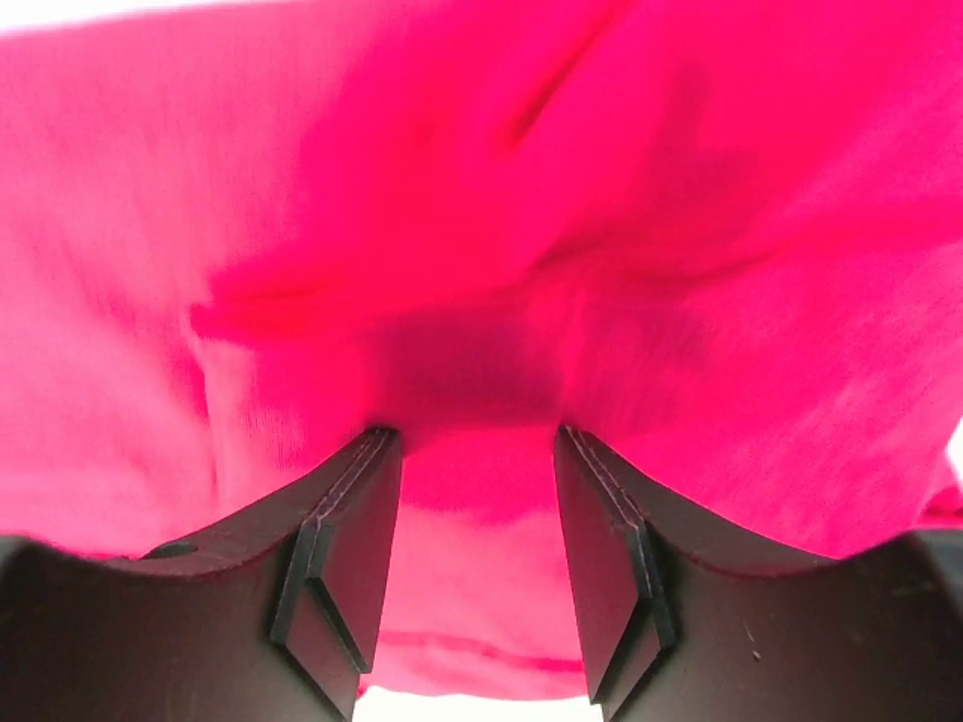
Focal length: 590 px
How far is the red cloth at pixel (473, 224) from my fingertips, in centimetres? A rough figure will do. 6 cm
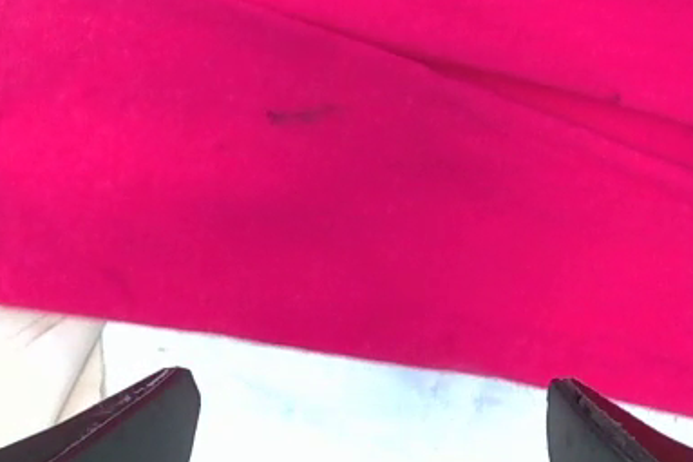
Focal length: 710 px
How far is the red cloth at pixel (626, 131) from my fingertips, in centimetres? A rough figure will do. 16 cm
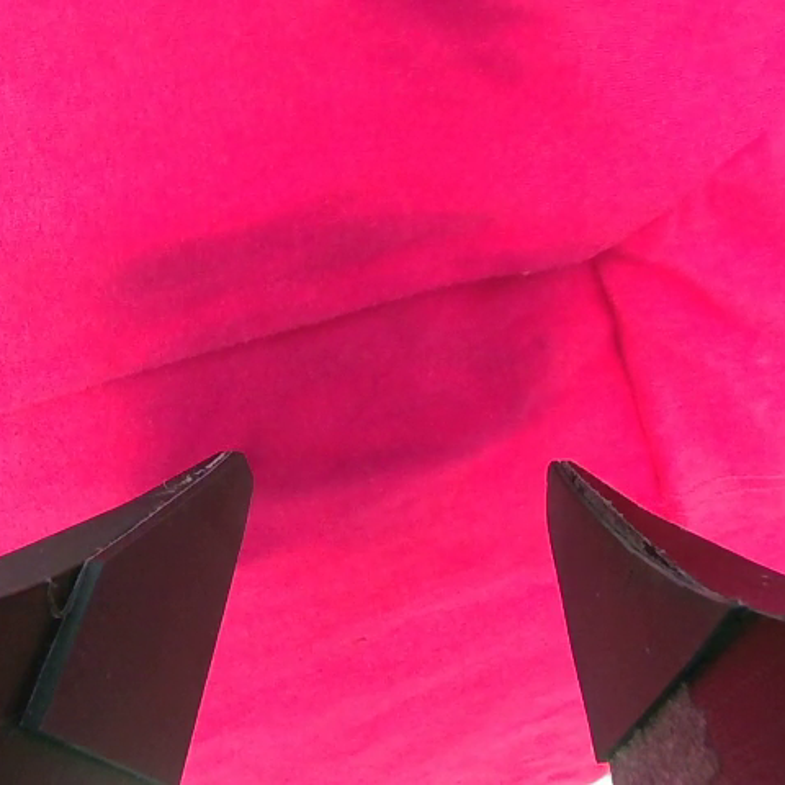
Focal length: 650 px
How far is the red cloth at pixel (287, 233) from my fingertips, in centimetres? A rough figure will do. 6 cm
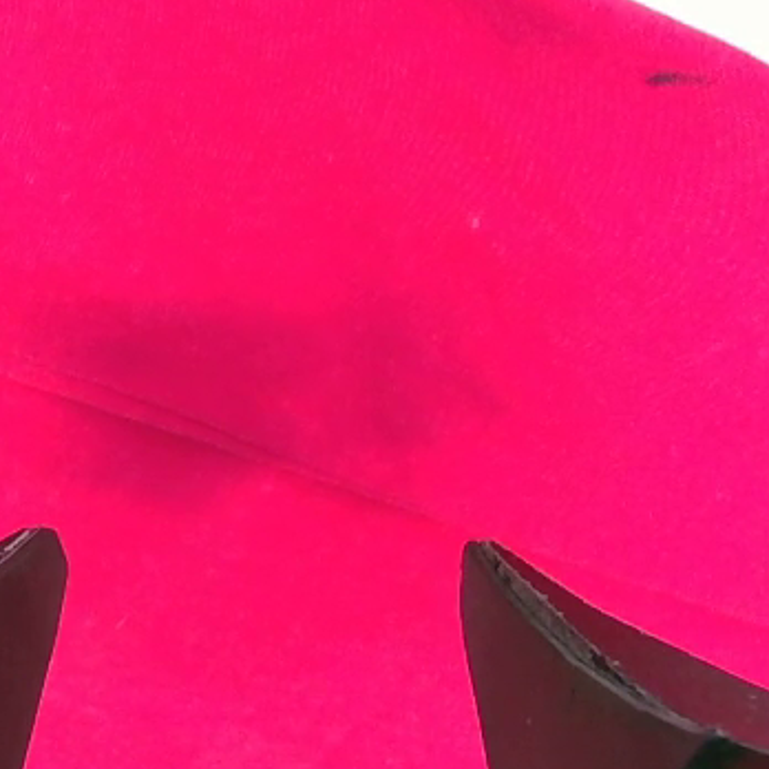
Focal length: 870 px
How far is the red cloth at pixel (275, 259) from my fingertips, in centimetres? A rough figure will do. 6 cm
